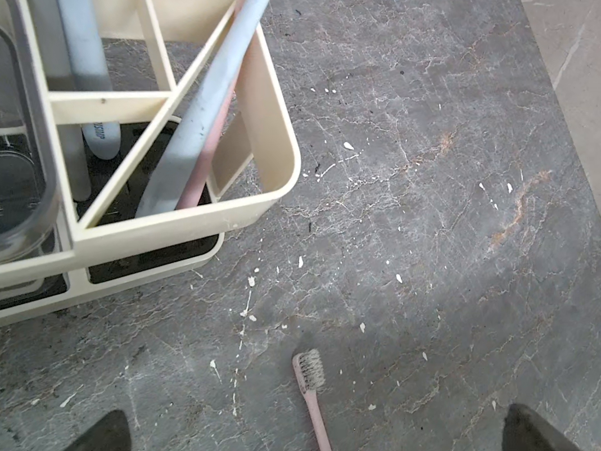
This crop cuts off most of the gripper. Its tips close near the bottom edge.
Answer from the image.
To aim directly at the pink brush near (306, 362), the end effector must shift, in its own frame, down.
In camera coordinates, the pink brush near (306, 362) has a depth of 24 cm.
